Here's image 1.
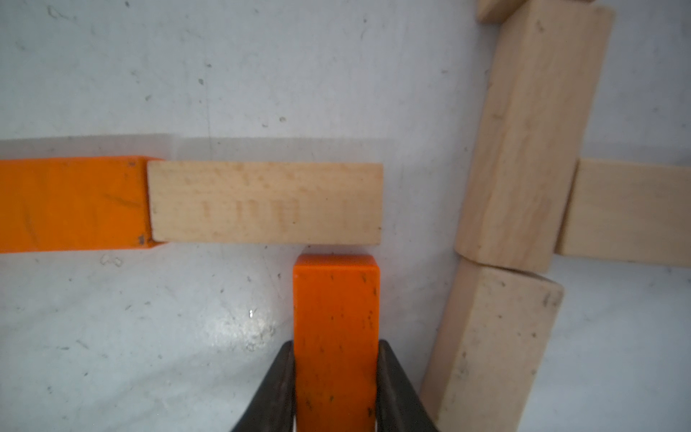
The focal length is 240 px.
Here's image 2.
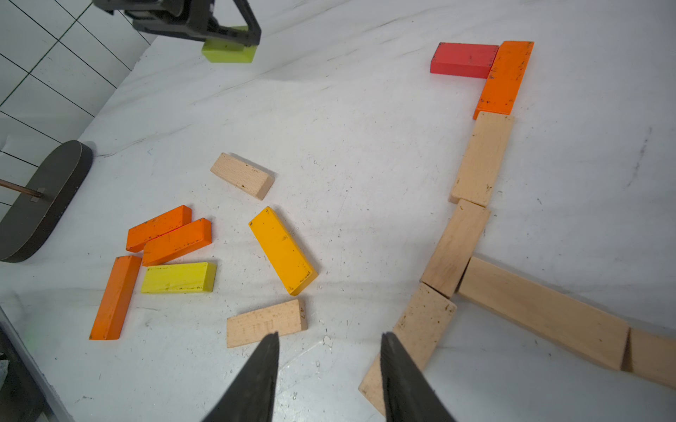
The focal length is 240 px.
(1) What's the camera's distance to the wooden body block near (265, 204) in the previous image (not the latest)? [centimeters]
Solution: 7.9 cm
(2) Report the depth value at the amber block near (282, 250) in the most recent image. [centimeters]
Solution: 23.4 cm
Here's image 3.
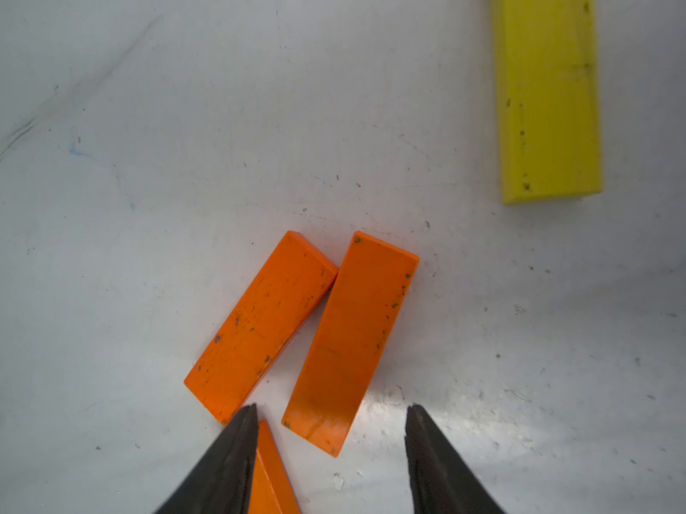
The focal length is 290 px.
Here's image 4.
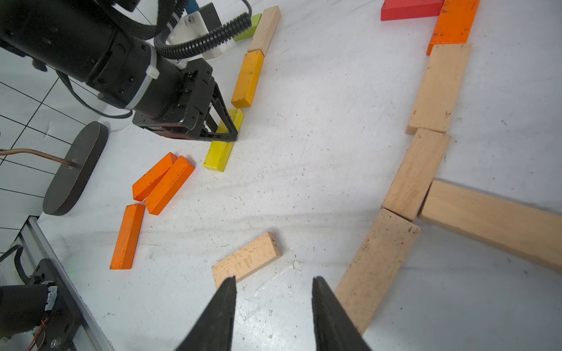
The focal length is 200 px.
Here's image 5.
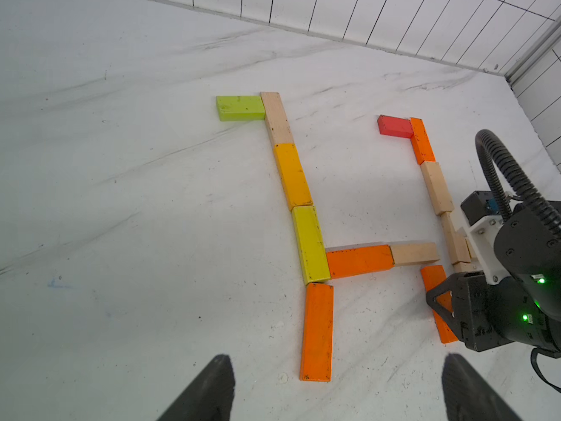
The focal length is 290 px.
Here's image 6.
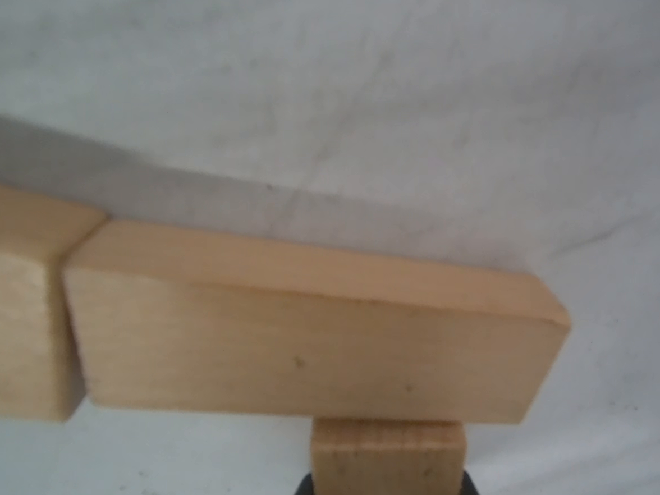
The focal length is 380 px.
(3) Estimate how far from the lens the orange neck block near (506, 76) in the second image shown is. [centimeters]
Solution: 23.5 cm
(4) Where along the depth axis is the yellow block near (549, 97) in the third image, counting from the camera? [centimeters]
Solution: 10.7 cm
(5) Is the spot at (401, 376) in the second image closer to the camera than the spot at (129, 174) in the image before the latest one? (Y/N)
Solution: Y
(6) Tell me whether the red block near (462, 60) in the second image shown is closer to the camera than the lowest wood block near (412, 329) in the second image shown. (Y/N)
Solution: N
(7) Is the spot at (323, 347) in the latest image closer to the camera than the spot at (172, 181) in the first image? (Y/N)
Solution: Y
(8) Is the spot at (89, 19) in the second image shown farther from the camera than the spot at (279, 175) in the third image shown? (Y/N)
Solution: Y
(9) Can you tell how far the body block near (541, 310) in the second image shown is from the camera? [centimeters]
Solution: 16.0 cm
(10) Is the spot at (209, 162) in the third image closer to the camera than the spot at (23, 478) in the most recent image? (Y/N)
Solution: N
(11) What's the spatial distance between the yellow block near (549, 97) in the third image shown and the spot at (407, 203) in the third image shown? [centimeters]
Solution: 6.0 cm
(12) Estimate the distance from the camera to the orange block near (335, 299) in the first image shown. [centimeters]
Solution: 8.0 cm
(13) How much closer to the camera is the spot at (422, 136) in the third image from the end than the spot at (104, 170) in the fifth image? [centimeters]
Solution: 17.1 cm
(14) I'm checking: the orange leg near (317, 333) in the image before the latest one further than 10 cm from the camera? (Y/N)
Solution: Y
